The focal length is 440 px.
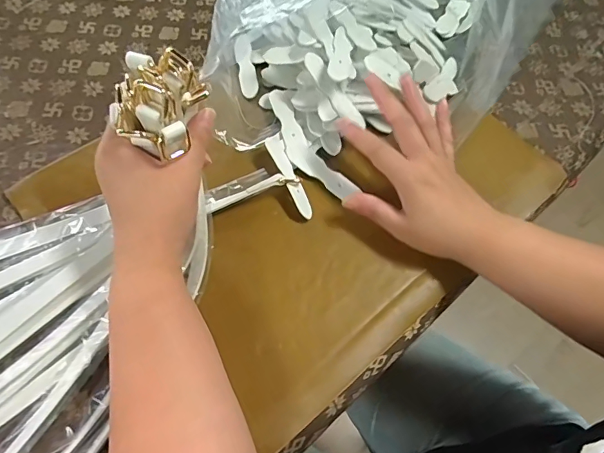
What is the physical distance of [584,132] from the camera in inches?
18.74

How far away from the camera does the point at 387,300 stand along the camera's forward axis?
0.37m

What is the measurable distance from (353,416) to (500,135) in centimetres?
40.2

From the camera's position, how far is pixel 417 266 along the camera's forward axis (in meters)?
0.39

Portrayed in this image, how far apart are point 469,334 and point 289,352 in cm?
88.5

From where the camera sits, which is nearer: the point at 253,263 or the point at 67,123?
the point at 253,263

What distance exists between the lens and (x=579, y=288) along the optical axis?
350mm

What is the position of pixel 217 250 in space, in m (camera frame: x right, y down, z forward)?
(-0.073, 0.021, 0.384)

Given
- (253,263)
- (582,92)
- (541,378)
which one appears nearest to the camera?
(253,263)

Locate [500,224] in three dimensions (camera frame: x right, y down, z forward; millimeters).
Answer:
(158, -1, 354)

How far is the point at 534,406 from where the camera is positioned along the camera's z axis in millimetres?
482

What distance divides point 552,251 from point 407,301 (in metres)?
0.12

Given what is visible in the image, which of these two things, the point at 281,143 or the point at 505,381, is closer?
the point at 281,143

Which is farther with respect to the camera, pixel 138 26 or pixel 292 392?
pixel 138 26

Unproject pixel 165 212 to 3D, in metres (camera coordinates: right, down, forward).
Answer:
(-0.092, -0.010, 0.297)

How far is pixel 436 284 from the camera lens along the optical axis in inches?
15.33

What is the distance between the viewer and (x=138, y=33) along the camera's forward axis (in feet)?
1.72

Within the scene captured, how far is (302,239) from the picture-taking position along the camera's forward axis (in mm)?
393

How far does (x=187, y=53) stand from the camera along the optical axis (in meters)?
0.52

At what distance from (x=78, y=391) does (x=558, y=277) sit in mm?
382

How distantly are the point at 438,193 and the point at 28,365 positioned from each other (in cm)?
34.6

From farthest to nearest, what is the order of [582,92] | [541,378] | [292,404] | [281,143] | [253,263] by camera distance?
1. [541,378]
2. [582,92]
3. [281,143]
4. [253,263]
5. [292,404]

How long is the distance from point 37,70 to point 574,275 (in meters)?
0.57
